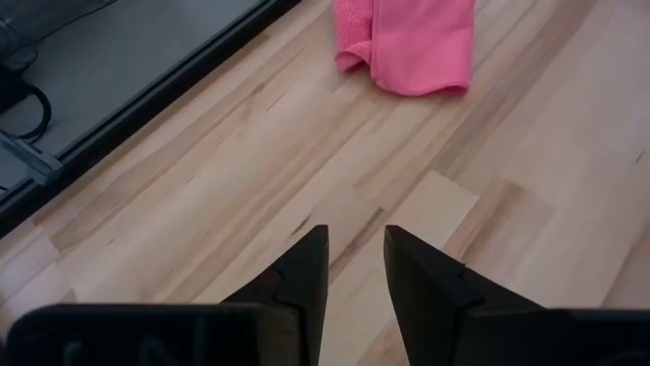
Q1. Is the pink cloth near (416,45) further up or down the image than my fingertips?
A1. up

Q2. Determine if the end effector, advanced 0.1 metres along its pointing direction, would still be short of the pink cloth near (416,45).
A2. yes

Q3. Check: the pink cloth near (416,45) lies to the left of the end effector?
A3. no

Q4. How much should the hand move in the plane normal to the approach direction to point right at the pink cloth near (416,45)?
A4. 0.073 metres to the right, then 0.075 metres up

